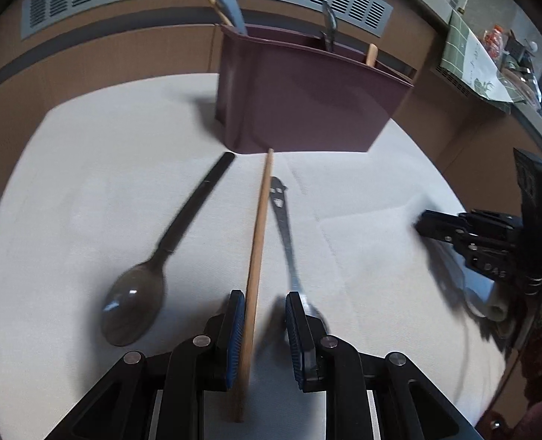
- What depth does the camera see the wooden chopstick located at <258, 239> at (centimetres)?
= 14.9
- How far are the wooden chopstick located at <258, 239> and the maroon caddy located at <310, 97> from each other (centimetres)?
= 12.0
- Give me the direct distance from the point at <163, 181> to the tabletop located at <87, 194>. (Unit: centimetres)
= 6.6
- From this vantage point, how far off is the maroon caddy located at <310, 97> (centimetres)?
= 16.4
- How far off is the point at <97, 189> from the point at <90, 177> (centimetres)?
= 1.9
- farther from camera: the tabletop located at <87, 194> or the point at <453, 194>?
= point at <453, 194>
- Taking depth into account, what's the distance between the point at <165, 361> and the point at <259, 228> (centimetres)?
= 10.4
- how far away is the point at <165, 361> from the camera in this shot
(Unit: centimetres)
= 6.6
